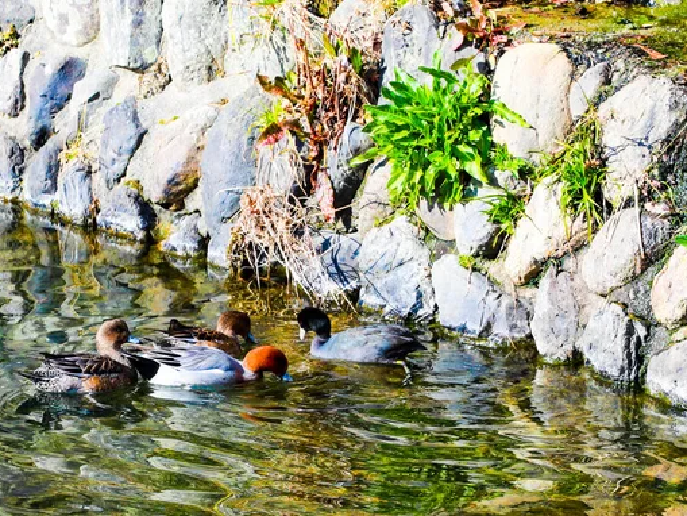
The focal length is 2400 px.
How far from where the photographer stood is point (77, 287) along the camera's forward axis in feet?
68.7

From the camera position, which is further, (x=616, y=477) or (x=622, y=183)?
(x=622, y=183)

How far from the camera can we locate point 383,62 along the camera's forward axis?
67.2ft

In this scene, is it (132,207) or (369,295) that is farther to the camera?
(132,207)

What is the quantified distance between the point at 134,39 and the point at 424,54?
604 centimetres

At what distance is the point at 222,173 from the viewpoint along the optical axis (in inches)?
862

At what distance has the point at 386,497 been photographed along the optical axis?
39.5 ft

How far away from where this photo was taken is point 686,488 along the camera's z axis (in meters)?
12.3

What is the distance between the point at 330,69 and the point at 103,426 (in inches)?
284

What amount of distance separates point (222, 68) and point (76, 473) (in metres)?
12.1

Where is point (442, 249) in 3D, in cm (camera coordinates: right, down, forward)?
(78, -7, 1898)

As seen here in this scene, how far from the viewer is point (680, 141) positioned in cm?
1610

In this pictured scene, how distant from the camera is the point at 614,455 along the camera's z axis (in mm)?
13213

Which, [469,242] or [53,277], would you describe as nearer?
[469,242]

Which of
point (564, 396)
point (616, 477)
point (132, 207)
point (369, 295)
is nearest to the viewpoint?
point (616, 477)

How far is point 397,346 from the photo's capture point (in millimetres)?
16780

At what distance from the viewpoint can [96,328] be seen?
60.2 feet

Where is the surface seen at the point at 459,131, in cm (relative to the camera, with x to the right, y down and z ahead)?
(88, -95, 1815)

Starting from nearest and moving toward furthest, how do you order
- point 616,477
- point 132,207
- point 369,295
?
point 616,477
point 369,295
point 132,207

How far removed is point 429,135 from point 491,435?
15.8 feet

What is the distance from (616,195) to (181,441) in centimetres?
434

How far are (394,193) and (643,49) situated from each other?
109 inches

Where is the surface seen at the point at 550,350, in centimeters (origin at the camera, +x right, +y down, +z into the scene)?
(145, 65, 1684)
